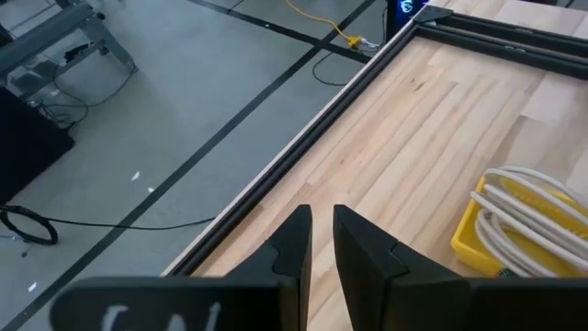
Q1. left or right of the gripper, the yellow basket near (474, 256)?
A1. Right

Q2. How much farther forward along the approach axis is the yellow basket than the fingertips, in mm?
A2. ~176 millimeters

